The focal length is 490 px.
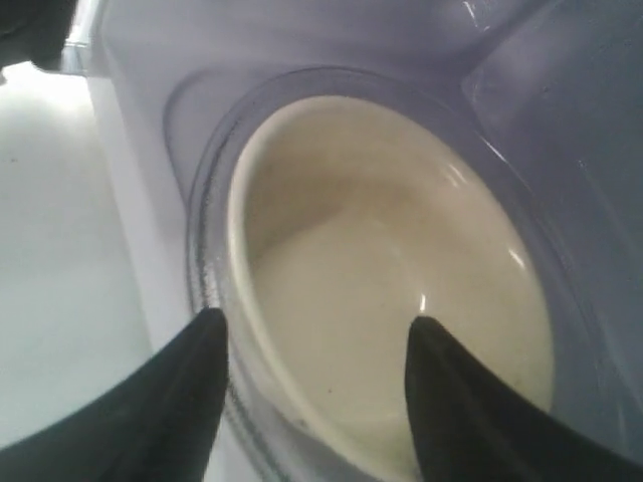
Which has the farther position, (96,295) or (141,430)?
(96,295)

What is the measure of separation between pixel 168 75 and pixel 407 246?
4.89 inches

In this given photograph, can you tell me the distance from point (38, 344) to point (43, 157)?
3.32 inches

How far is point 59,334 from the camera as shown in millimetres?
188

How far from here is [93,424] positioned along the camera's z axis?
6.9cm

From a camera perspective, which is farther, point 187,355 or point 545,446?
point 187,355

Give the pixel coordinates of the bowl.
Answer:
(382,252)

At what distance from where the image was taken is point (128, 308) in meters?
0.206

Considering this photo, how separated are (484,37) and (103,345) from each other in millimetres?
295

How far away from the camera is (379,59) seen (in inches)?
12.15

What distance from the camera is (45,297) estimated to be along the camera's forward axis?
19.2cm

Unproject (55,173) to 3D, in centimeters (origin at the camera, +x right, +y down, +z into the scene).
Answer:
(-11.6, -2.1, 21.9)

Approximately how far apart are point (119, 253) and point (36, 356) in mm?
52

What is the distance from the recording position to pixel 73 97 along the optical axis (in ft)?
0.795

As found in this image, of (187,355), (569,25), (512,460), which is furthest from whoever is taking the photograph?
(569,25)

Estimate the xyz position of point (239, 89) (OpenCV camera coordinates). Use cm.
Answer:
(-3.8, -6.1, 23.1)

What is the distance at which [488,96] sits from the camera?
13.93 inches

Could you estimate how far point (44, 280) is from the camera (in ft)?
0.639
